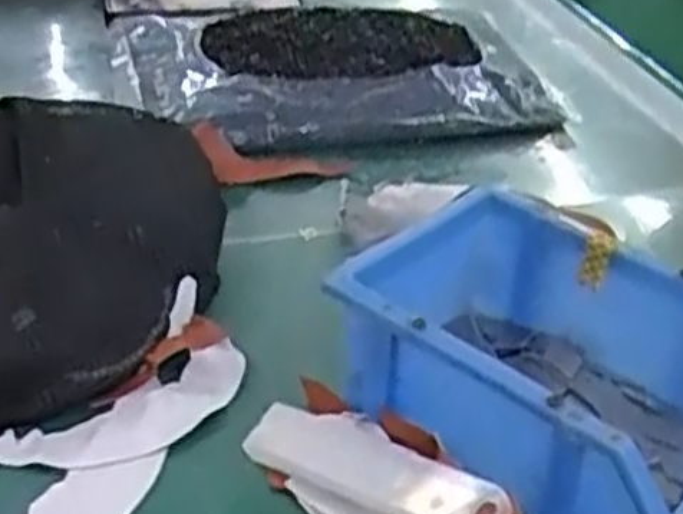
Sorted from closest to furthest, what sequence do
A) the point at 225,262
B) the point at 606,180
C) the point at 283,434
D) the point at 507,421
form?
the point at 507,421
the point at 283,434
the point at 225,262
the point at 606,180

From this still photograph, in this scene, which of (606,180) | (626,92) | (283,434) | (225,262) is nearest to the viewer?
(283,434)

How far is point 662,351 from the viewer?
469 millimetres

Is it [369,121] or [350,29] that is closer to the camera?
[369,121]

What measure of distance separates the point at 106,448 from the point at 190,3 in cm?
54.9

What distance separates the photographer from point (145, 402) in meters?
0.474

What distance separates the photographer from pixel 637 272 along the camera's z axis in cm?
45.7

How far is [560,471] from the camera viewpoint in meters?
0.388

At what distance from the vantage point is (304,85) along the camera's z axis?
2.365ft

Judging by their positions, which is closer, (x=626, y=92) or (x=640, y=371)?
(x=640, y=371)

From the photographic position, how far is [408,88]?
72.4 centimetres

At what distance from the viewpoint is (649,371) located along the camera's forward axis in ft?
1.567

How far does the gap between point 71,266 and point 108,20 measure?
0.465 meters

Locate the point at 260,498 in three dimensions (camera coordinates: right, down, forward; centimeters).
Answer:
(-3.3, 9.9, 43.5)

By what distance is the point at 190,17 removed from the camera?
0.847 meters

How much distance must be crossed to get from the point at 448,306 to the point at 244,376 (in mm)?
104

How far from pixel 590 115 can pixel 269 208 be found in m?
0.270

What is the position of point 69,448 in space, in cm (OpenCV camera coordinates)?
(-11.5, 8.1, 44.9)

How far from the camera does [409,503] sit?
1.277 ft

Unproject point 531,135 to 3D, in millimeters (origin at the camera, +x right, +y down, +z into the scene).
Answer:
(132, -84, 733)

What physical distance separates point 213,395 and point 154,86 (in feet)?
1.082

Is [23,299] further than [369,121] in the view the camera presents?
No

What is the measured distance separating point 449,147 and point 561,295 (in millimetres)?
242
